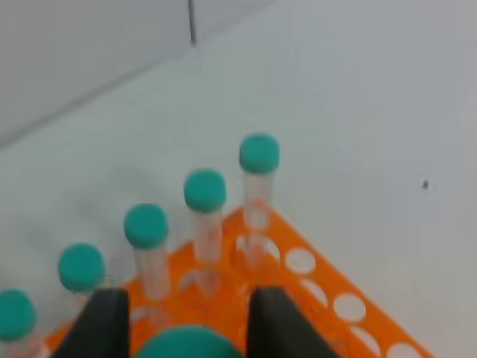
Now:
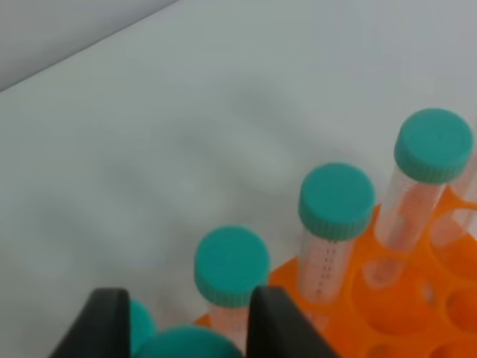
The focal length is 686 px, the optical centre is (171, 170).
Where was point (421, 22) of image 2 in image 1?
[249, 113]
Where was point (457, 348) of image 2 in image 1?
hidden
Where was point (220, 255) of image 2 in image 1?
[74, 260]
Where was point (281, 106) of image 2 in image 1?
[149, 176]
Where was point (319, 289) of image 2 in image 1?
[153, 288]
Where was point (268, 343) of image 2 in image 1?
on the gripper
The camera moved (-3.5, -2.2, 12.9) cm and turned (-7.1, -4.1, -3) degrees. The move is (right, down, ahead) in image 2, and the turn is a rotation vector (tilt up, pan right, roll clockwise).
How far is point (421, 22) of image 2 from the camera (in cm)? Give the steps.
In image 1: (249, 113)
Lens distortion: small
Corrected for the turn = (249, 113) rotated by (7.1, 4.1, 3) degrees = (306, 31)
Disparity in x = 306 - 421 = -115 px
Pixels from centre = 306 - 171 = 135 px
Depth = (focal length * move right - pixels from centre * move ahead) / disparity = (686 * (-3.5) - 135 * 12.9) / (-115) = (-2401 - 1741.5) / (-115) = -4142.5 / (-115) = 36.0 cm
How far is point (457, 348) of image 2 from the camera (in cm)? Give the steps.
In image 1: hidden, so can't triangulate
Depth by eye ≈ 24.6 cm
